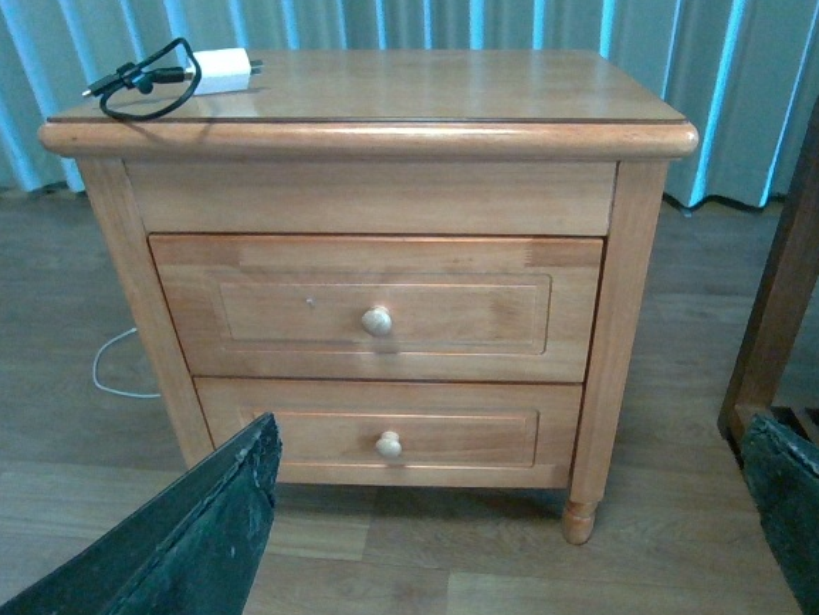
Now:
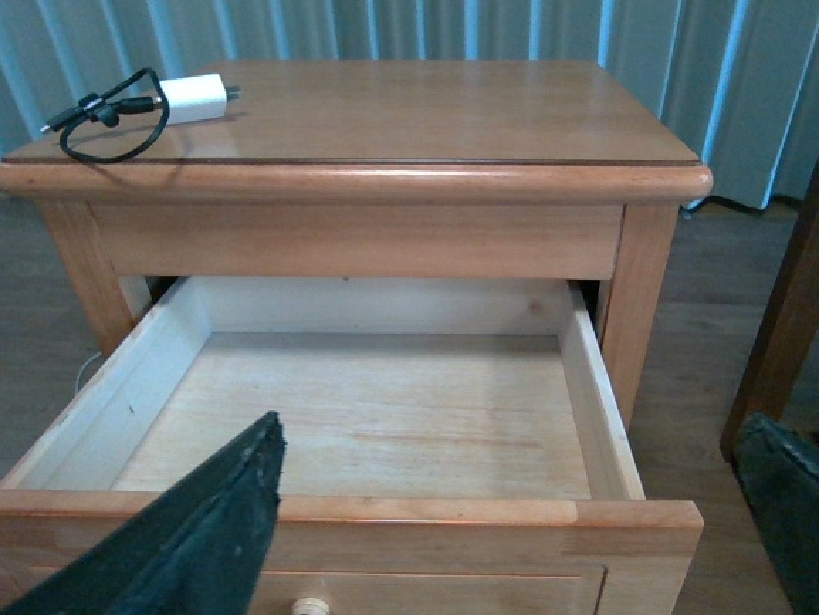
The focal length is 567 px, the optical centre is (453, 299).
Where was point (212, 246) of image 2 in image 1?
[236, 203]
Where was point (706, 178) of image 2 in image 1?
[692, 135]
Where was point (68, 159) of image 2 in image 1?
[108, 119]
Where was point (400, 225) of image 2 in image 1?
[411, 181]
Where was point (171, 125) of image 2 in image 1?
[198, 95]
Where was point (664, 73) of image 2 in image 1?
[664, 73]
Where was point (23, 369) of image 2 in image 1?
[42, 353]
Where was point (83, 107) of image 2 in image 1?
[120, 74]
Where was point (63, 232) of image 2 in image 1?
[100, 189]
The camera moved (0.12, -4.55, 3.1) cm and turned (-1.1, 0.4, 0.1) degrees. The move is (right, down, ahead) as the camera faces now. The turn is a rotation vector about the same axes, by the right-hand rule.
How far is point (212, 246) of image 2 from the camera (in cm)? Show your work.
Match in image 1: (236, 203)
Lens distortion: small
With the camera's turn undone = (236, 203) rotated by (1.1, -0.4, -0.1) degrees = (231, 192)
Disparity in y = 192 - 246 = -54 px
Pixels from centre = 192 - 299 = -107 px
Depth = (focal length * move down - pixels from centre * move ahead) / disparity = (567 * (-4.55) - (-107) * 3.1) / (-54) = (-2579.85 - (-331.7)) / (-54) = -2248.15 / (-54) = 41.6 cm
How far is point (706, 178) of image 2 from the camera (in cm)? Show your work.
Match in image 1: (692, 135)
Lens distortion: small
With the camera's turn undone = (692, 135) rotated by (1.1, -0.4, -0.1) degrees = (688, 123)
Disparity in y = 123 - 178 = -55 px
Pixels from centre = 123 - 299 = -176 px
Depth = (focal length * move down - pixels from centre * move ahead) / disparity = (567 * (-4.55) - (-176) * 3.1) / (-55) = (-2579.85 - (-545.6)) / (-55) = -2034.25 / (-55) = 37.0 cm
